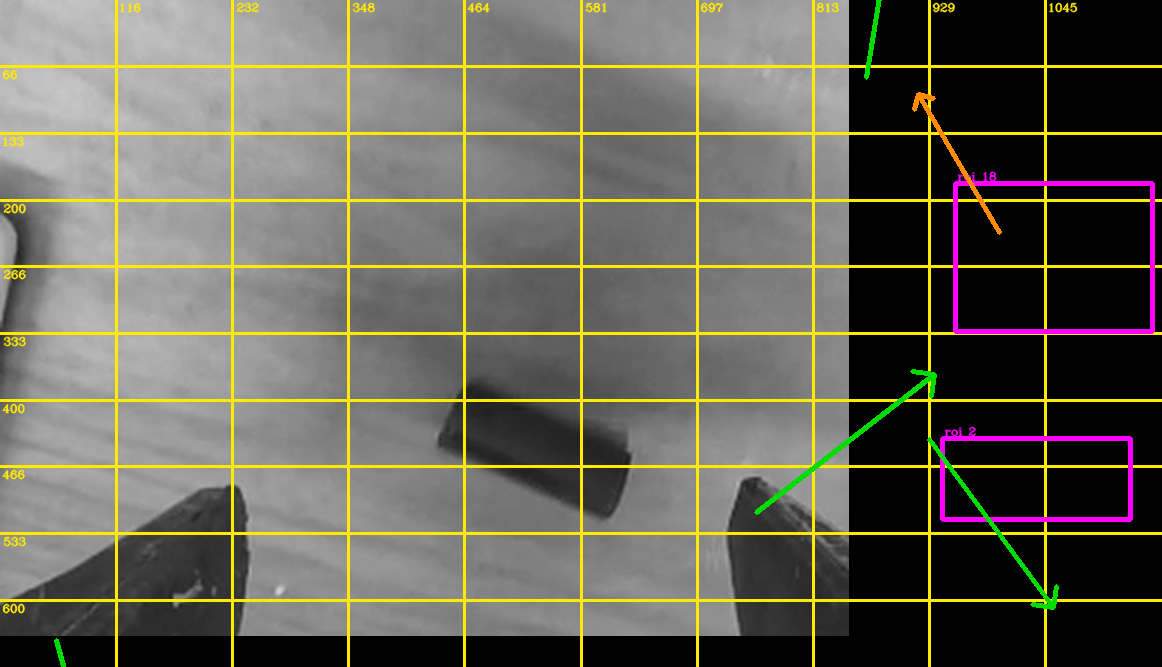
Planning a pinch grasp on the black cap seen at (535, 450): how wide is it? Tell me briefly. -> Approximately 1.3 centimetres.
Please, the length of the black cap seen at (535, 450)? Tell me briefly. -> Best guess, 3.2 centimetres.
